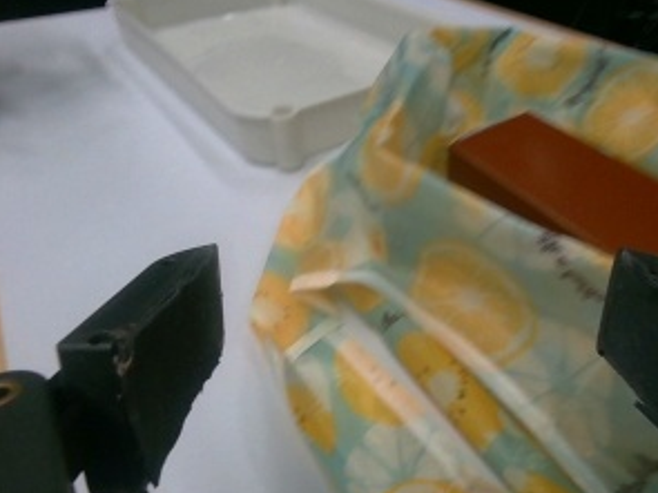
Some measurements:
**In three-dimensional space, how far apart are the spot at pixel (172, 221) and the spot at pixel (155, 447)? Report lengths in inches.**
8.5 in

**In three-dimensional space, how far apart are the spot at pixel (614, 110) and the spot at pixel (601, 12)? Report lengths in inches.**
61.8 in

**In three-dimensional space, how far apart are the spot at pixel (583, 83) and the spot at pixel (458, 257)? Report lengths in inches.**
6.1 in

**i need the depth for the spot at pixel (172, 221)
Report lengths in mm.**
274 mm

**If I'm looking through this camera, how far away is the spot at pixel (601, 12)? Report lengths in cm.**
146.5 cm

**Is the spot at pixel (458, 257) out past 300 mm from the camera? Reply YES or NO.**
NO

